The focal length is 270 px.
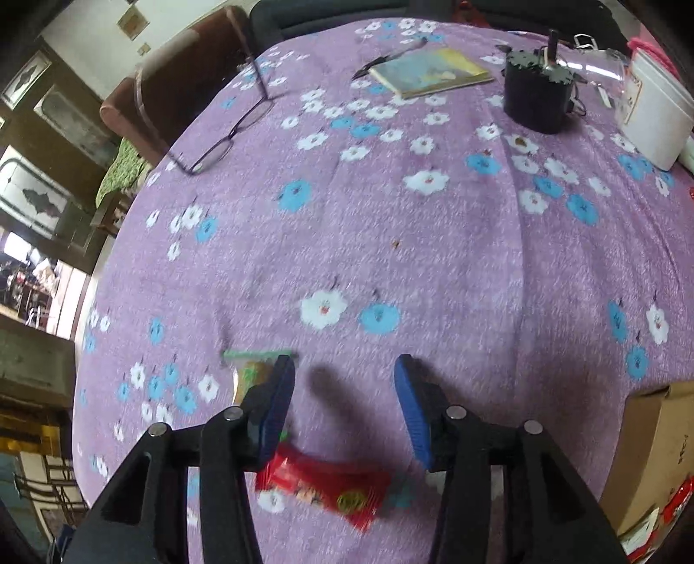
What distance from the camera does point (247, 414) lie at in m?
0.08

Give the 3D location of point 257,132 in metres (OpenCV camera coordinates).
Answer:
(-0.090, -0.163, 0.228)

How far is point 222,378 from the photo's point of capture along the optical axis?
150mm

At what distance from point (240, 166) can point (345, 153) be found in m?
0.10

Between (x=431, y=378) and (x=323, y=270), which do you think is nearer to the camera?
(x=431, y=378)

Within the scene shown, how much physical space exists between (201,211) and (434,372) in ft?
0.73

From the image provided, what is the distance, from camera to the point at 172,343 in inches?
6.74

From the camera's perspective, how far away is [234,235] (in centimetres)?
18.3

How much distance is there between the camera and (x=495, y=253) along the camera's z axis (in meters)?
0.12

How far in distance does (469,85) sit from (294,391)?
29.2cm

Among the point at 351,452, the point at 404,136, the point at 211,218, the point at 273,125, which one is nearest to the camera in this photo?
the point at 351,452

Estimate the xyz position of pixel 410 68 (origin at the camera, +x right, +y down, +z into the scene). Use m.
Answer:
(0.066, -0.226, 0.195)

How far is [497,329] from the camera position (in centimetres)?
11.4

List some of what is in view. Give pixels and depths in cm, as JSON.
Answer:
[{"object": "red snack", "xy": [323, 483], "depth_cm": 10.0}]

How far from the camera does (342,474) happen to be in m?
0.10

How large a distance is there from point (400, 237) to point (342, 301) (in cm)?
4.8

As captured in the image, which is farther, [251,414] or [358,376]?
[358,376]

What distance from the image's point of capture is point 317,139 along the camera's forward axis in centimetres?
19.5
